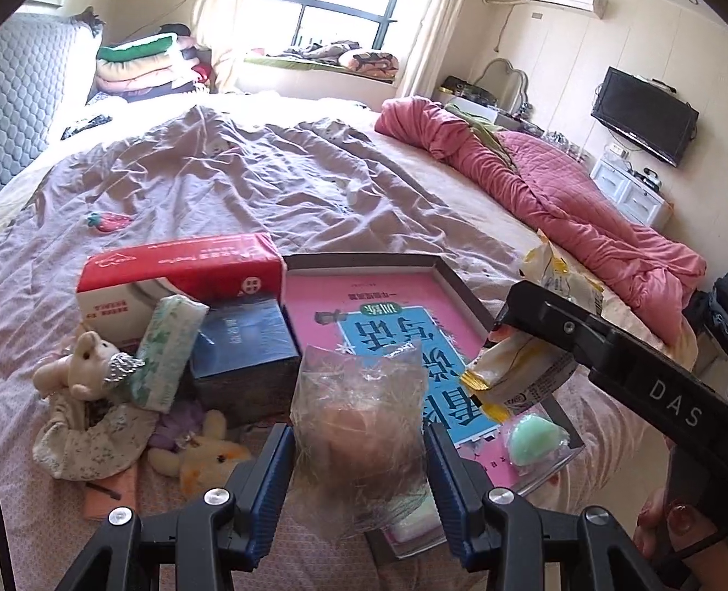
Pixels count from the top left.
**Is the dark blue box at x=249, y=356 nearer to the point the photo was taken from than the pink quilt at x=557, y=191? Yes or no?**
Yes

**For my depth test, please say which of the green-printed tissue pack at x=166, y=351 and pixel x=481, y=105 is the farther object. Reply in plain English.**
Pixel x=481, y=105 is further.

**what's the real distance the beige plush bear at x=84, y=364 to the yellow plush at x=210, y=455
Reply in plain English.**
They're about 10 centimetres apart.

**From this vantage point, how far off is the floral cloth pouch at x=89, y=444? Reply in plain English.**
Approximately 15 centimetres.

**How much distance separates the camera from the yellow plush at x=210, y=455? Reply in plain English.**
Roughly 18 centimetres from the viewpoint.

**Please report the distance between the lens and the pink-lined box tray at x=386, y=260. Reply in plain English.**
It's 42 centimetres away.

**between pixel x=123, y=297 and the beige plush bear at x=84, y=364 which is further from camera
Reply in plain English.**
I think pixel x=123, y=297.

